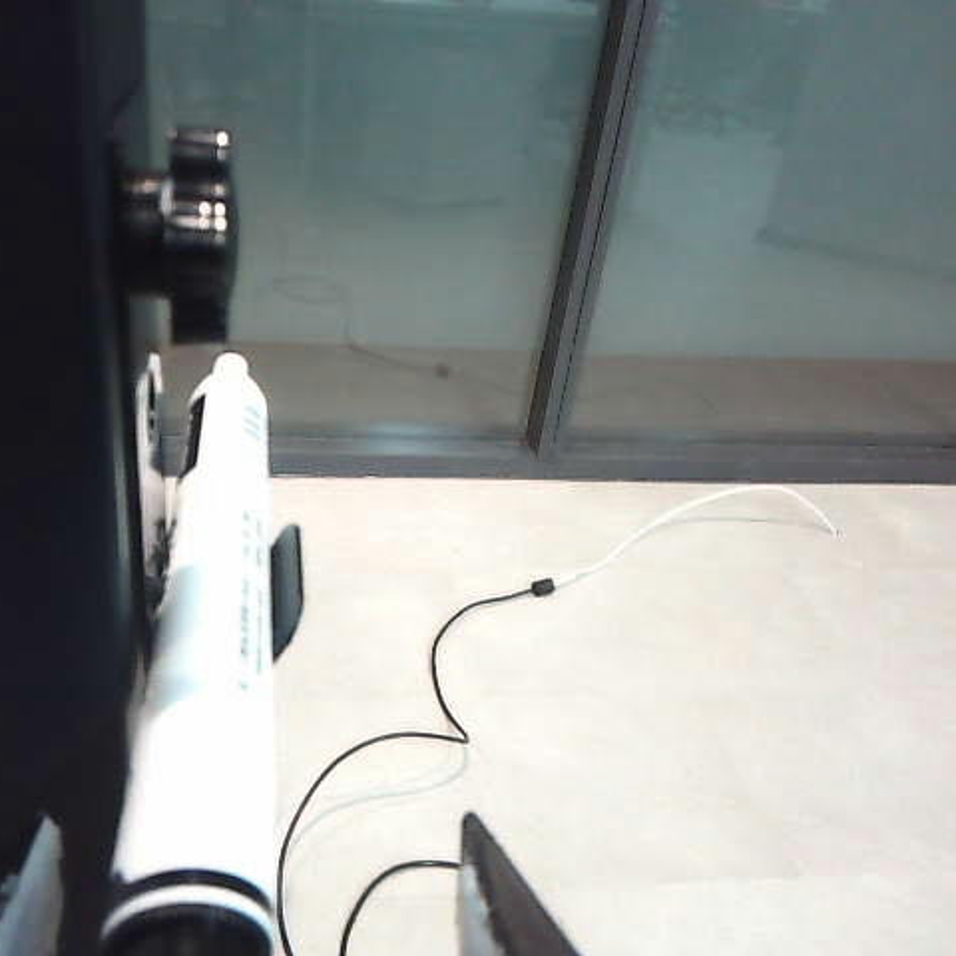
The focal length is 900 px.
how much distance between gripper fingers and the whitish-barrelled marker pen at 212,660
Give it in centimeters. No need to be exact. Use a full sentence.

Right now, the whitish-barrelled marker pen at 212,660 is 2 centimeters from the gripper tips.

